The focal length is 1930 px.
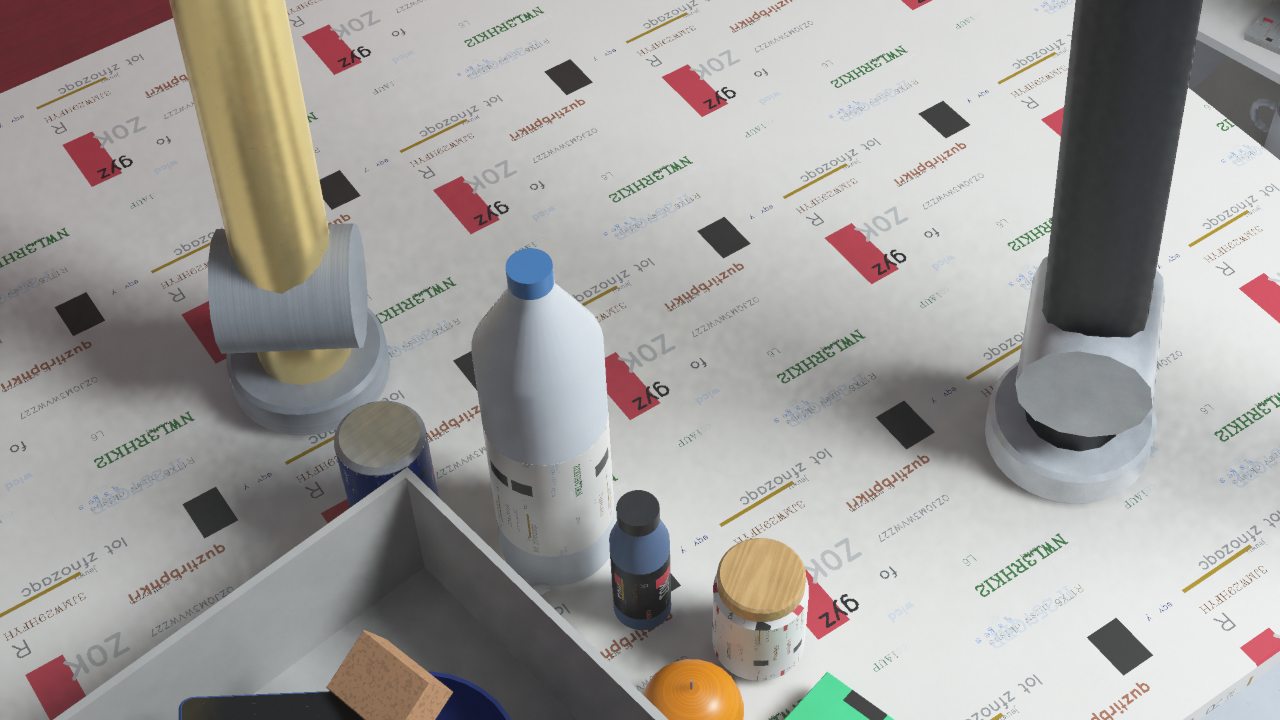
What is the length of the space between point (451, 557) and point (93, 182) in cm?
56.4

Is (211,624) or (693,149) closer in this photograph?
(211,624)

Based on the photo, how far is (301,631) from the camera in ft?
4.528

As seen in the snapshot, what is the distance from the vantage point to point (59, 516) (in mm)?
1488

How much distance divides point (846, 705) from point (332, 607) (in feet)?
1.223

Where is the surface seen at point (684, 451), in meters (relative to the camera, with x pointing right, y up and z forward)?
(0.035, -0.072, 1.511)

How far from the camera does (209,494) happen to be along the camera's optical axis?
1497mm

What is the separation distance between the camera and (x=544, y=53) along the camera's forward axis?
5.897 ft

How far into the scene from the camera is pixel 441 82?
177.7 centimetres

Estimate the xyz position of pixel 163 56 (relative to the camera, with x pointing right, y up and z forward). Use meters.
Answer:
(-0.446, 0.284, 1.808)

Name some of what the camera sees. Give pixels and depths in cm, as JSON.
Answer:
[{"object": "jar", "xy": [760, 609], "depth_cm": 131.0}, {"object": "box", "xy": [387, 683], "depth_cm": 125.8}]

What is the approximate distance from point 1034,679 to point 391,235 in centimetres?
66.0

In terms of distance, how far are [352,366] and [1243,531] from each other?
0.696 meters

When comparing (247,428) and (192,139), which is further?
(192,139)

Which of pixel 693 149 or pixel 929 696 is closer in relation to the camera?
pixel 929 696

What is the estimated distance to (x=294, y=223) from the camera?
1397 millimetres

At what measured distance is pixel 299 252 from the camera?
1.416 m

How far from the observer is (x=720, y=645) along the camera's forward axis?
4.493 feet
